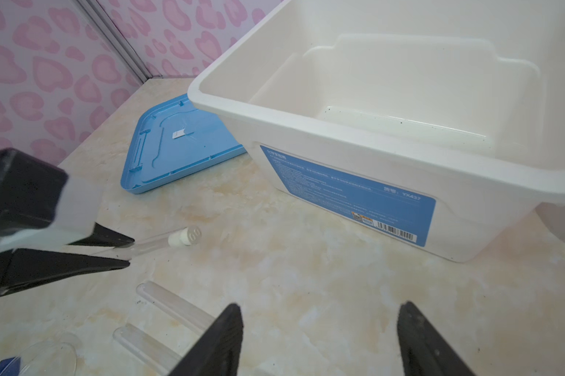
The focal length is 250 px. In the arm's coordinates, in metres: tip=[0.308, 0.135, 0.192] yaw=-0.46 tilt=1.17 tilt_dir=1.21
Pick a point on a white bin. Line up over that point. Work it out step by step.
White bin: pixel (427, 105)
Going straight down, the gripper lands at: (359, 362)
Gap right in the image ~ 0.133 m
Gap up in the image ~ 0.278 m
Image right, in the arm's axes = (cos(yaw), sin(yaw)) = (cos(-0.46), sin(-0.46)) = (0.896, -0.444)
Image up, in the arm's axes = (-sin(yaw), cos(yaw)) = (0.444, 0.896)
Move = gap right * image right + gap up * image up = 0.133 * (0.896, -0.444) + 0.278 * (0.444, 0.896) = (0.243, 0.190) m
New position = tip + move = (0.308, 0.135) + (0.243, 0.190) = (0.551, 0.325) m
Distance to move = sqrt(0.243**2 + 0.190**2) = 0.308 m
Lined up to begin with (within 0.02 m)? 0.308 >= 0.02, so no
